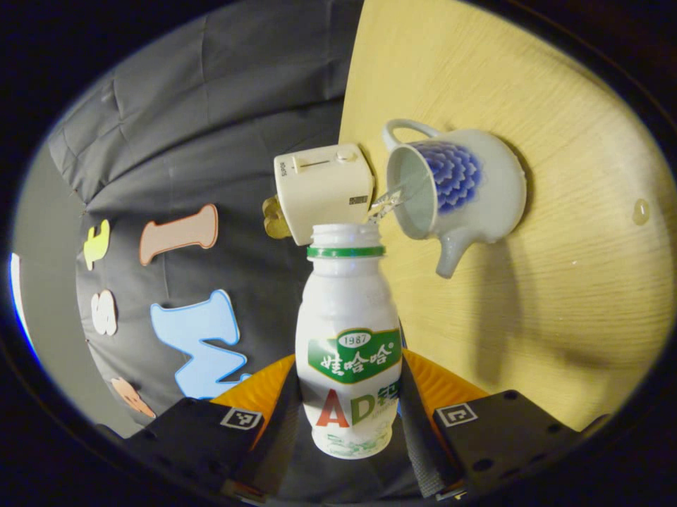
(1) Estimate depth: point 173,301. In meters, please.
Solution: Its depth is about 0.501 meters.
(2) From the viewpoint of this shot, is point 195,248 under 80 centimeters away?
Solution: Yes.
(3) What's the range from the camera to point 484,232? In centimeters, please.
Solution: That's 10.8 centimeters.
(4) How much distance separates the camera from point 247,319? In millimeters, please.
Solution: 517 millimeters, roughly.
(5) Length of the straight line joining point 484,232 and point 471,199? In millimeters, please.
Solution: Estimated: 26 millimeters.
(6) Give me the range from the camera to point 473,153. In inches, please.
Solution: The depth is 3.6 inches.
